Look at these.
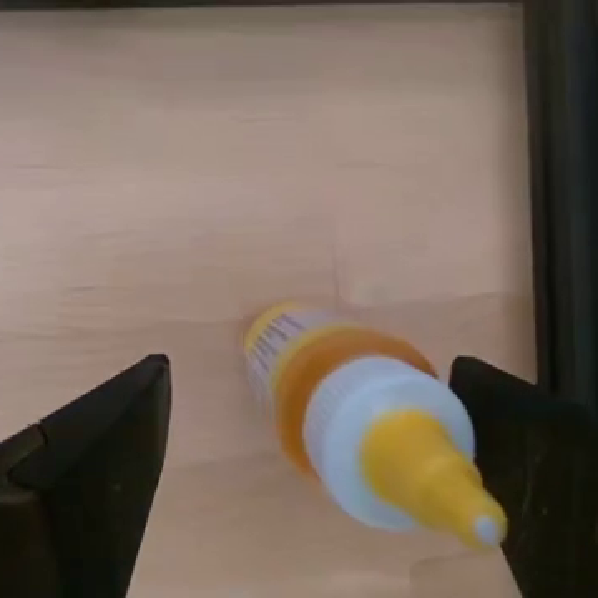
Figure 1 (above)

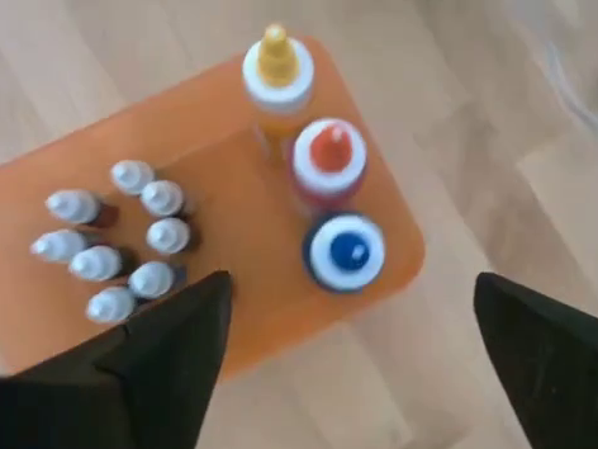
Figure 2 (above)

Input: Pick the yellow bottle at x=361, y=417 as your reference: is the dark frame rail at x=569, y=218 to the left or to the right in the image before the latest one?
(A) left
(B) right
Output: B
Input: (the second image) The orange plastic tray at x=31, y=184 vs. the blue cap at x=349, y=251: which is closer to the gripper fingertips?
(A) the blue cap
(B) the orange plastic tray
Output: A
